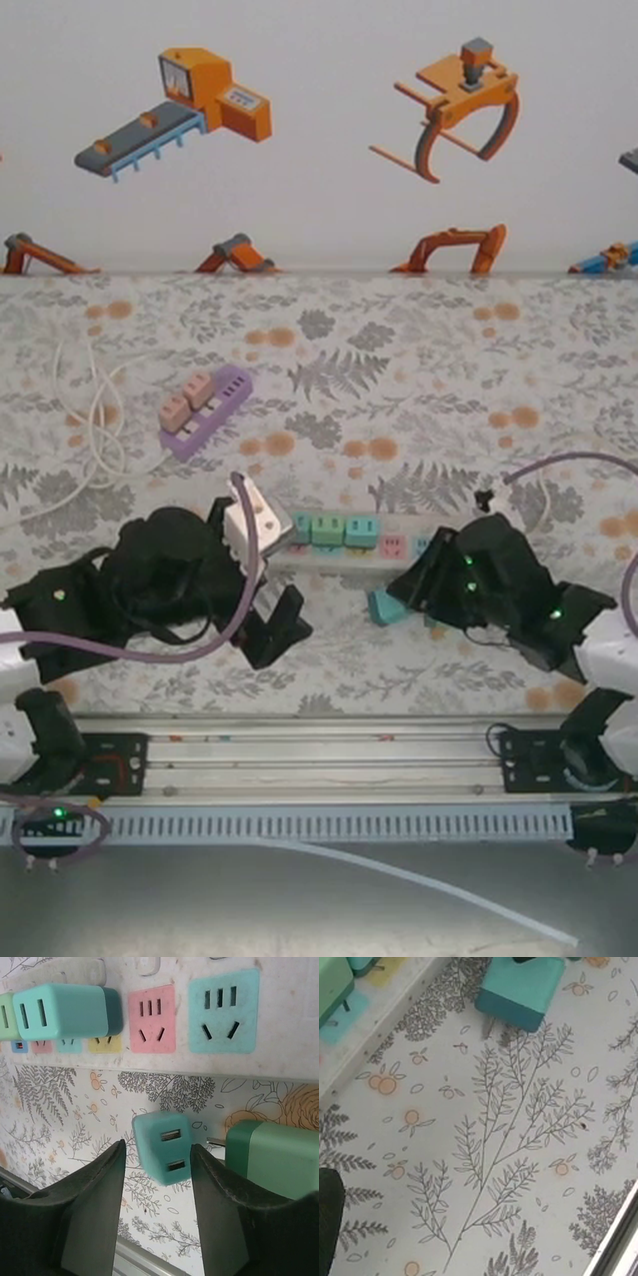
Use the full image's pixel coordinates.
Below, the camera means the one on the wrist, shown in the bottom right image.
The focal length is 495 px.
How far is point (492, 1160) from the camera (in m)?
0.301
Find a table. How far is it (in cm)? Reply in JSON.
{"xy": [507, 1142], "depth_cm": 30.4}
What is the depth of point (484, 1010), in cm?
30.8
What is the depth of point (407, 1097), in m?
0.301
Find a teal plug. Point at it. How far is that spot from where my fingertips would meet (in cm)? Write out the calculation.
Where the fingertips would meet: at (492, 1180), depth ≈ 14.9 cm
Teal plug: at (522, 991), depth ≈ 28.9 cm
Forward = object depth - fingertip depth = 28.9 - 14.9 = 14.0 cm
Right of the fingertips ≈ 1.9 cm
Down from the fingertips ≈ -9.3 cm
Distance = √(forward² + right² + down²) = √(14.0² + 1.9² + (-9.3)²) = 16.9 cm
